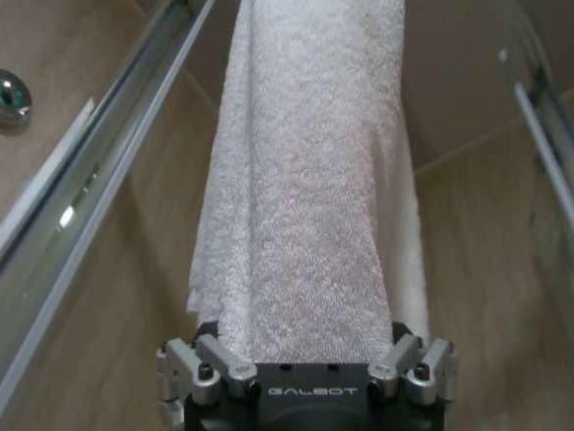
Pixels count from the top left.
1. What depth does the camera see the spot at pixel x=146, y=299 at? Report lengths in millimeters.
790 mm.
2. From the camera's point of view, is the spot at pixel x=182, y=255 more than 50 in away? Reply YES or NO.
NO.
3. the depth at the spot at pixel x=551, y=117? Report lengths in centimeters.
51.0 cm.
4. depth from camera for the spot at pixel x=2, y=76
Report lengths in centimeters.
65.1 cm.
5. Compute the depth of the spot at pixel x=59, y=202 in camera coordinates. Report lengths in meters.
0.307 m.
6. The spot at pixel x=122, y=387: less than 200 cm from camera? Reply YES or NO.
YES.
